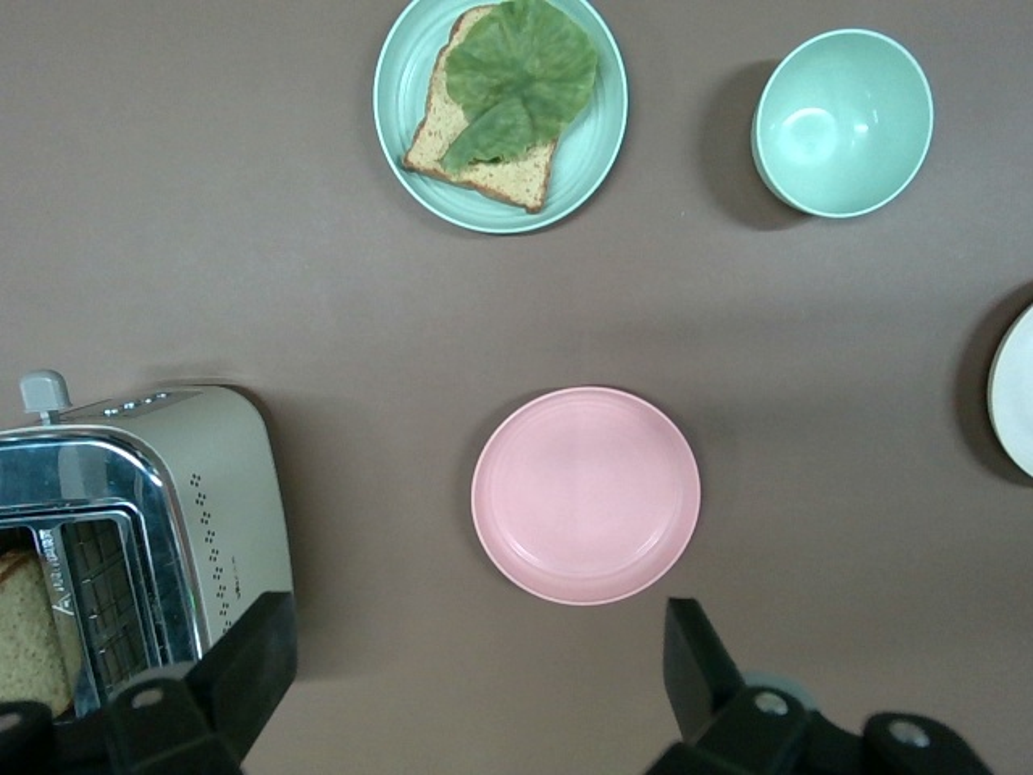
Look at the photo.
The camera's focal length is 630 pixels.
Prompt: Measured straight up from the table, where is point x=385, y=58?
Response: 0.7 inches.

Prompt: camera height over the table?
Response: 21.3 inches.

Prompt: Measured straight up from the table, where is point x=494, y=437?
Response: 0.7 inches.

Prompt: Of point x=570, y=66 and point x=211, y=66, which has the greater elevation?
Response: Point x=570, y=66.

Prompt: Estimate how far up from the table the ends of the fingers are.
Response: 15.4 inches.

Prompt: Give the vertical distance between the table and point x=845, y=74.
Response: 1.0 inches.

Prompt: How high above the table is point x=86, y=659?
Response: 6.5 inches.

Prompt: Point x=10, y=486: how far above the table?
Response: 7.1 inches.

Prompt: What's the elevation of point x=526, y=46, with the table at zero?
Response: 1.1 inches.

